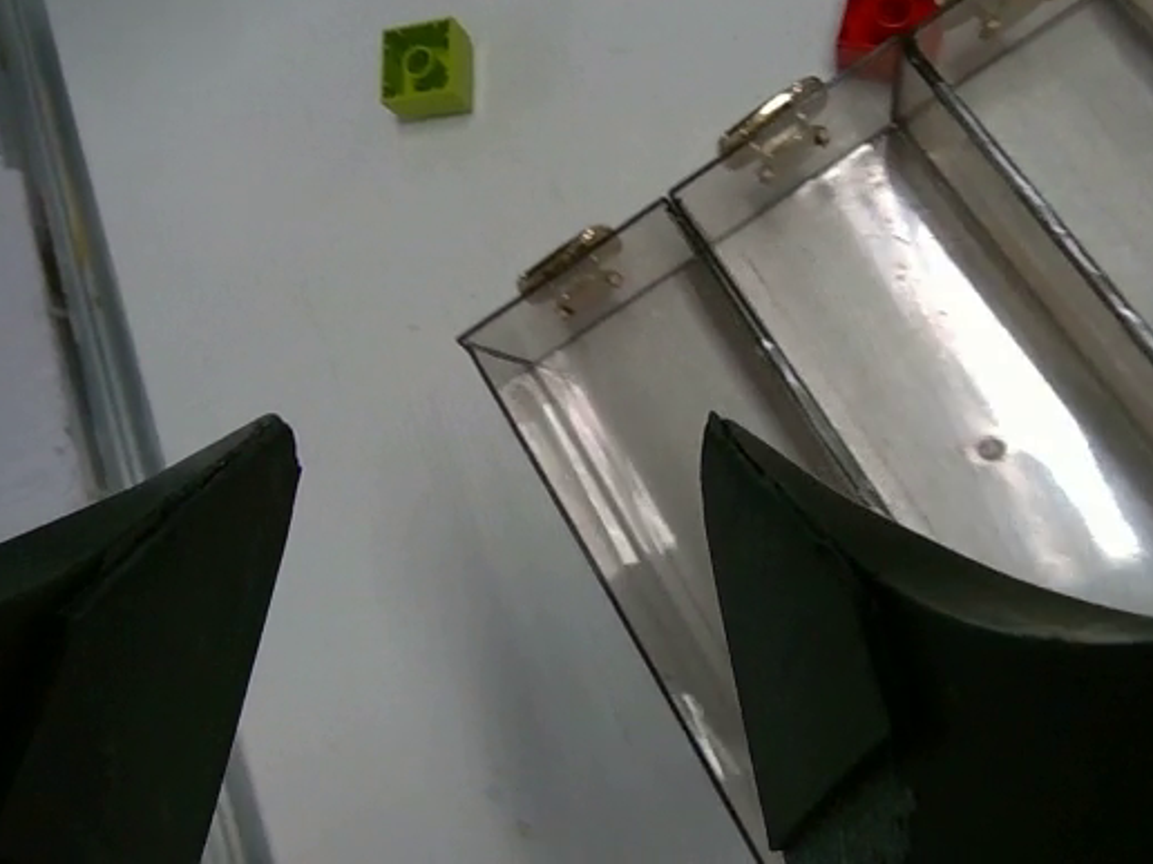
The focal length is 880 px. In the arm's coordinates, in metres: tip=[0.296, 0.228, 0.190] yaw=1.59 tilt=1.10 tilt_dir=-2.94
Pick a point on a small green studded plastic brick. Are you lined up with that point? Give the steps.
Small green studded plastic brick: pixel (427, 59)
Going straight down, the gripper lands at: (678, 474)
Gap right in the picture: about -0.095 m
Gap up in the picture: about 0.167 m
Picture right, in the arm's axes = (cos(yaw), sin(yaw)) = (cos(1.59), sin(1.59)) = (-0.019, 1.000)
Picture up, in the arm's axes = (-sin(yaw), cos(yaw)) = (-1.000, -0.019)
Move = gap right * picture right + gap up * picture up = -0.095 * (-0.019, 1.000) + 0.167 * (-1.000, -0.019) = (-0.165, -0.098) m
Target = tip + move = (0.296, 0.228) + (-0.165, -0.098) = (0.131, 0.130) m
Distance to move = sqrt((-0.165)^2 + (-0.098)^2) = 0.192 m
Lined up (within 0.02 m)? 0.192 >= 0.02, so no
